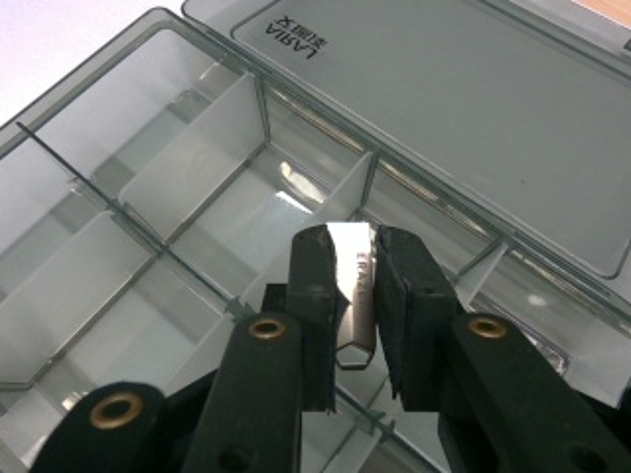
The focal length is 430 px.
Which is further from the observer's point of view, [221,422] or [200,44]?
[200,44]

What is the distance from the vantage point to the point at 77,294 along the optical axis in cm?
13.7

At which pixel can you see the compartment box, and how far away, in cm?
[99,148], 17.4 cm

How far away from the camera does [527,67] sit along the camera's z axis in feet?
0.628

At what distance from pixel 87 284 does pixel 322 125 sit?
0.093 metres

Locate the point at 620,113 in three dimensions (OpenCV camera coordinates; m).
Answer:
(0.131, -0.053, 0.182)

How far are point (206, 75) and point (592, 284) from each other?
171 mm

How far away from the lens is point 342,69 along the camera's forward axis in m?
0.185

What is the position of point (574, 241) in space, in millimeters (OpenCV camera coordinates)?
(97, 2, 159)

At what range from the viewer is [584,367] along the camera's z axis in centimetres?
14.6

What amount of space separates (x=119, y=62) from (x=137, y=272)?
7.6 centimetres

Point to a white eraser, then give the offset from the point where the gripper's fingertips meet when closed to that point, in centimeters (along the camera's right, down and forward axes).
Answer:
[357,269], offset (0.0, -0.1, -1.7)

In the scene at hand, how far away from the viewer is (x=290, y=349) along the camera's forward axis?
64 millimetres

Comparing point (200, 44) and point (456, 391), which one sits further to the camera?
point (200, 44)

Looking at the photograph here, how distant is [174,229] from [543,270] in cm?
12.9

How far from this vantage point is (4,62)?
197mm

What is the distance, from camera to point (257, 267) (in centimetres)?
16.2

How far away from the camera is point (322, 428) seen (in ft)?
0.463
